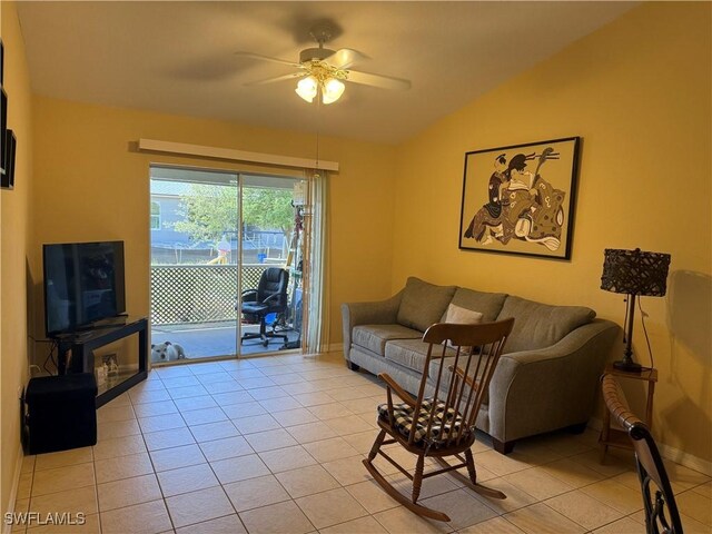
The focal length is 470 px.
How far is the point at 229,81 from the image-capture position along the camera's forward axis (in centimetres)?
392

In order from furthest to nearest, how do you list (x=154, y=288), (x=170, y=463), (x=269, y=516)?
(x=154, y=288), (x=170, y=463), (x=269, y=516)

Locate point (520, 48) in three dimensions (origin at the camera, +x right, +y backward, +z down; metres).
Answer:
(1.27, -3.63, -1.69)

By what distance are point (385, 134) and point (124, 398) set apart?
369 centimetres

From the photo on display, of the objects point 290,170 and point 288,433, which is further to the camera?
point 290,170

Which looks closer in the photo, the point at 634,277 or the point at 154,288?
the point at 634,277

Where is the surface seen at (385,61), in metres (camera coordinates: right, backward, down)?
(0.23, -3.70, -1.61)

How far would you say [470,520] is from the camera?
2316 mm

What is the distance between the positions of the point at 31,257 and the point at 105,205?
2.45ft

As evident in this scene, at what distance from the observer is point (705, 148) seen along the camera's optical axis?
2.89 metres

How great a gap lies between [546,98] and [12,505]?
4.40 metres

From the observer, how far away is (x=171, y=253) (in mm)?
4695

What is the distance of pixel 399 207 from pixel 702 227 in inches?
126

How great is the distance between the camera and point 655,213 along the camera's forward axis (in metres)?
3.16

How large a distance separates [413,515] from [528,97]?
133 inches

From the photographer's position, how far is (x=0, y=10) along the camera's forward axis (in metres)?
2.11

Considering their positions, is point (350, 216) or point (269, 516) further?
point (350, 216)

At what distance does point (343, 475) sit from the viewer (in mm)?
2689

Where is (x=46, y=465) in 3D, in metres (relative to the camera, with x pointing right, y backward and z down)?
(-1.77, -2.69, 1.13)

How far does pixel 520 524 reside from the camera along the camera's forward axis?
7.50 ft

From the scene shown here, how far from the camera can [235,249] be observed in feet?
16.3

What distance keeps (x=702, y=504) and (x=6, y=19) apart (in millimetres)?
4374

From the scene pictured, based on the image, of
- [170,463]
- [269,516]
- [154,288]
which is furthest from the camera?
[154,288]
